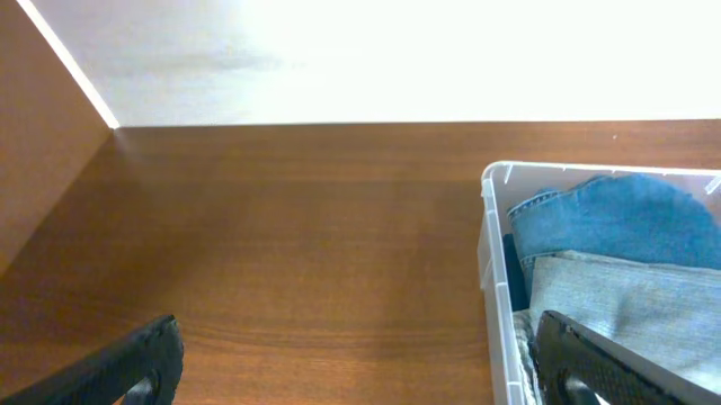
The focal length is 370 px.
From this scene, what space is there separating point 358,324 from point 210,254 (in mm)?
237

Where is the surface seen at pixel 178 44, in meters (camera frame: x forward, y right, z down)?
(0.594, -0.300, -0.261)

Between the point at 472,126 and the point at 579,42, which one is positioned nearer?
the point at 579,42

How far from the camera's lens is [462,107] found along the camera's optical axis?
2.152 ft

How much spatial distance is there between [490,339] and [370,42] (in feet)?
1.50

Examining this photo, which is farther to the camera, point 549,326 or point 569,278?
point 569,278

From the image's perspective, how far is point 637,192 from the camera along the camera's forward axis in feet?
1.20

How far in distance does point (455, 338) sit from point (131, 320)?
0.40 metres

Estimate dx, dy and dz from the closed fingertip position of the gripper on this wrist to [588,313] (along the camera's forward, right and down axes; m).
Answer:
(0.190, 0.180, 0.053)

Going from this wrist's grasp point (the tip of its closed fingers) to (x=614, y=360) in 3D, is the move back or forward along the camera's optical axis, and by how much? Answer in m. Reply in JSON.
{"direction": "back", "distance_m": 0.028}

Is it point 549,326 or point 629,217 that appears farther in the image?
point 629,217

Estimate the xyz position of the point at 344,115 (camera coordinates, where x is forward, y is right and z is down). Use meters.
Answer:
(0.683, -0.033, -0.165)

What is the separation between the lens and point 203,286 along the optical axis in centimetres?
48.6

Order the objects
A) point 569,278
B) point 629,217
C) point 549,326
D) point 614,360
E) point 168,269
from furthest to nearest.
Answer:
point 168,269
point 629,217
point 569,278
point 549,326
point 614,360

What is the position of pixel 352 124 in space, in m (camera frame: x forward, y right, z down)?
(0.689, -0.018, -0.150)

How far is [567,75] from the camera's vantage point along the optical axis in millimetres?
598

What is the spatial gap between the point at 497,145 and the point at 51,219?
744 millimetres

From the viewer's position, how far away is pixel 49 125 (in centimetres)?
59.1

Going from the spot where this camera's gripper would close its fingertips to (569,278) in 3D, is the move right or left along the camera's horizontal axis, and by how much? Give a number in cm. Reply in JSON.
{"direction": "right", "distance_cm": 16.9}

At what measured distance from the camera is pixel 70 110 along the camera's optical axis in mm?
631

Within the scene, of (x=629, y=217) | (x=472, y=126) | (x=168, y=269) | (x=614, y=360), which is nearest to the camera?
(x=614, y=360)

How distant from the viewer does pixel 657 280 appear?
279 millimetres

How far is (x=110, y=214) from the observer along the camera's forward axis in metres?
0.58

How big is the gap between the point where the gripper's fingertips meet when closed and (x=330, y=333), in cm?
36.3

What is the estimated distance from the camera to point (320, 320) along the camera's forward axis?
17.57 inches

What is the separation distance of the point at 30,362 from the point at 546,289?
0.57 m

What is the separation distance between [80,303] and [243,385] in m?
0.26
